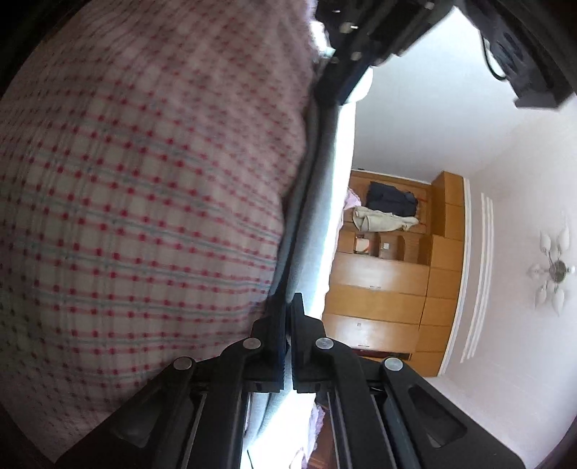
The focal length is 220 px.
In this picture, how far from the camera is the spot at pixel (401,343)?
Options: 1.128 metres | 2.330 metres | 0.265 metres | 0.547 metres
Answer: 2.330 metres
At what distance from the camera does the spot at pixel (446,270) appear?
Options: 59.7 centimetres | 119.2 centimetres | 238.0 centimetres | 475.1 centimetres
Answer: 238.0 centimetres
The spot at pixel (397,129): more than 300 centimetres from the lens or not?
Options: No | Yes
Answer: No
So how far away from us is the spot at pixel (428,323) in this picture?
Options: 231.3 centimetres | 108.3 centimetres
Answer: 231.3 centimetres
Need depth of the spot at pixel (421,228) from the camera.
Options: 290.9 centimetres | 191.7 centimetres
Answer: 290.9 centimetres
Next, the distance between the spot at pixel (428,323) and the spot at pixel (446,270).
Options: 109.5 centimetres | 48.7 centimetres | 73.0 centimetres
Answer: 73.0 centimetres
